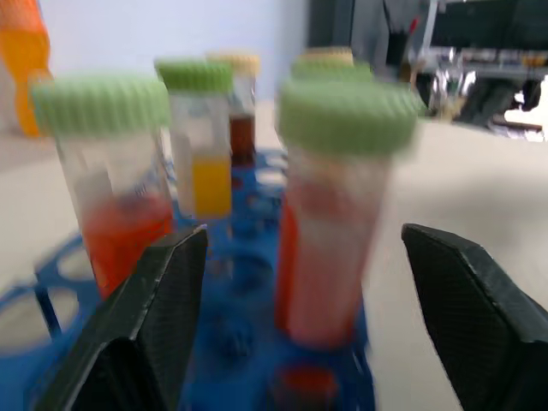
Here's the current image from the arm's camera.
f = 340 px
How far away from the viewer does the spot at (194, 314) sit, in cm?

approximately 9.2 cm

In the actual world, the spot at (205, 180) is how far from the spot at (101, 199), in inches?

approximately 3.0 in

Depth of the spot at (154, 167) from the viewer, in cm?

approximately 10.5 cm

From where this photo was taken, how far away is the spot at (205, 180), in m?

approximately 0.168 m

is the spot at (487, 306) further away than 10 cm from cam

no

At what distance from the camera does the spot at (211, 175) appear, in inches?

approximately 6.6 in

